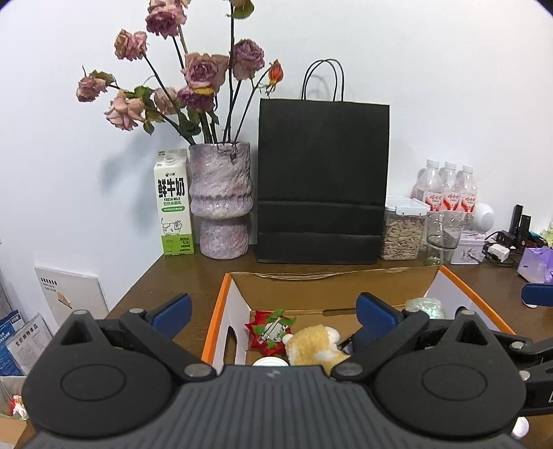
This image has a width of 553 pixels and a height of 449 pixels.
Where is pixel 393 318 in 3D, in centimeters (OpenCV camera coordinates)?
(5.1, 3.8, 9.9)

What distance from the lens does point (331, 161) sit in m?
0.47

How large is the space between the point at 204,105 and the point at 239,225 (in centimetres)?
25.8

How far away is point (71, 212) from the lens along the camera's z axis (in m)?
0.66

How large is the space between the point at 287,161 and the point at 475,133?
55.0cm

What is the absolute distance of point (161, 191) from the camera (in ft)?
1.69

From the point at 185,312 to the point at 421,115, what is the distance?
0.66 meters

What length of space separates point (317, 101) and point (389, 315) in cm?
44.6

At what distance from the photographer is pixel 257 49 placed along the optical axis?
1.161ft

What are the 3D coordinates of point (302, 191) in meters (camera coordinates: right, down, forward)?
(0.055, -0.077, 0.495)

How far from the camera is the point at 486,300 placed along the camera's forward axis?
13.94 inches

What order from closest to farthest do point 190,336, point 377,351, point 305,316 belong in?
point 377,351, point 190,336, point 305,316

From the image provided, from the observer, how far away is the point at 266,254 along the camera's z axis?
53.2 centimetres

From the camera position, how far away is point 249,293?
13.98 inches

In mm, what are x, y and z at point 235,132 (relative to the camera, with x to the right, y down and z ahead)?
(-90, -225, 554)

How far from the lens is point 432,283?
0.36 metres

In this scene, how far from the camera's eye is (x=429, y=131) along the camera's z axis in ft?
1.74

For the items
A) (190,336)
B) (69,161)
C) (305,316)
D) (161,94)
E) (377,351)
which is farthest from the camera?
(69,161)

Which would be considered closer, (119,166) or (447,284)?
(447,284)

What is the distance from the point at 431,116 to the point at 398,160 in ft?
0.51

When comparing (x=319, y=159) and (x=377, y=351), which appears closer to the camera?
(x=377, y=351)

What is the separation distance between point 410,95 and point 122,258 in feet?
3.04

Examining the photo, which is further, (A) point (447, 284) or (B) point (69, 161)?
(B) point (69, 161)
